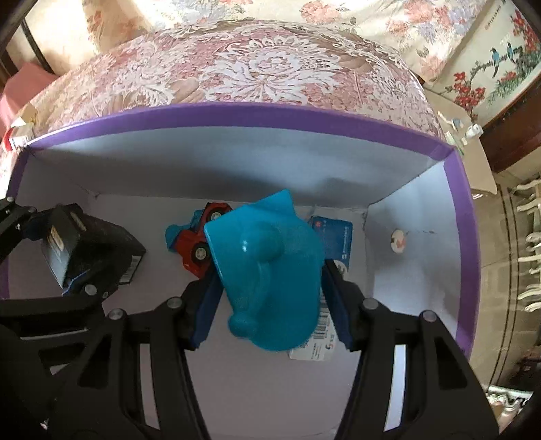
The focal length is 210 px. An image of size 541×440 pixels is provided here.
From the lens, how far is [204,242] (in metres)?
0.13

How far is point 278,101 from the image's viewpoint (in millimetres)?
211

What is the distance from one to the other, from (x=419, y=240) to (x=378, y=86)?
9.95 inches

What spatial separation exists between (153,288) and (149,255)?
0.03 m

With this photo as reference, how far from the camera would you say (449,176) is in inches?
3.00

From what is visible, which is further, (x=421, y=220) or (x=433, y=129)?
(x=433, y=129)

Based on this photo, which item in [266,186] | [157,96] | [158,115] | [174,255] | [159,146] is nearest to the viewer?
[158,115]

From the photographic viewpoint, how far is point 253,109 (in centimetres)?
6.9

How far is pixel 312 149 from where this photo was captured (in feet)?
0.30

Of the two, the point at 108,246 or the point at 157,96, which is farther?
the point at 157,96

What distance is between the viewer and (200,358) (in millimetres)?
145

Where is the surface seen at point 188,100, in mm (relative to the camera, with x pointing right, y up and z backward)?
(-98, 141, -208)

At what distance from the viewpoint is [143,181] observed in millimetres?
137

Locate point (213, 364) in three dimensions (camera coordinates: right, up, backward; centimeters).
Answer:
(-4.9, -12.3, -14.5)

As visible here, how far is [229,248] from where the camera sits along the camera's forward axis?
0.307ft

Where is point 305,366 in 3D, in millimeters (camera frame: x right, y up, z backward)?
(29, -125, -147)

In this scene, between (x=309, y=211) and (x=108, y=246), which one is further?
(x=309, y=211)

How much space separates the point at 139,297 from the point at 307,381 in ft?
0.54

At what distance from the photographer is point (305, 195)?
0.15 meters

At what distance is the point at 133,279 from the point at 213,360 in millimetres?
99

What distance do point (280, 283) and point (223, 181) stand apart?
0.08m

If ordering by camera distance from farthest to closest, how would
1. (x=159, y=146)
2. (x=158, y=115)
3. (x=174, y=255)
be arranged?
(x=174, y=255) → (x=159, y=146) → (x=158, y=115)

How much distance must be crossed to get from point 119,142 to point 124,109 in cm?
20.1
